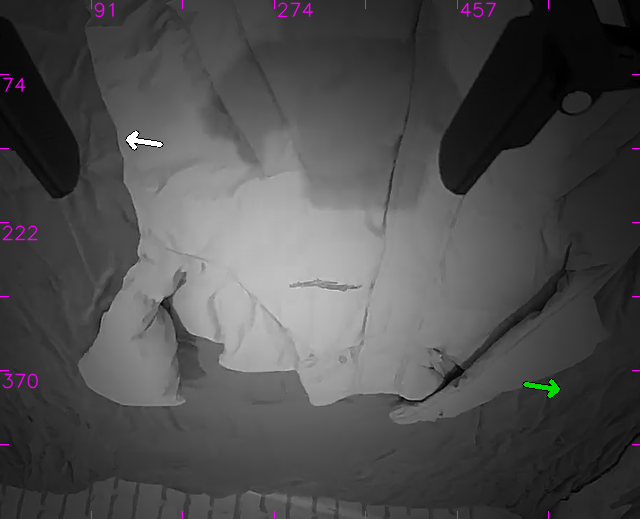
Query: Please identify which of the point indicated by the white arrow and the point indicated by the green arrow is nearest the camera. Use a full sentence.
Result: Of the point indicated by the white arrow and the point indicated by the green arrow, the one in front from the camera's view is the point indicated by the white arrow.
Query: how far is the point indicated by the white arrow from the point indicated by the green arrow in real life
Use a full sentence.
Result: As the crow flies, the point indicated by the green arrow to the point indicated by the white arrow is 77.4 centimetres.
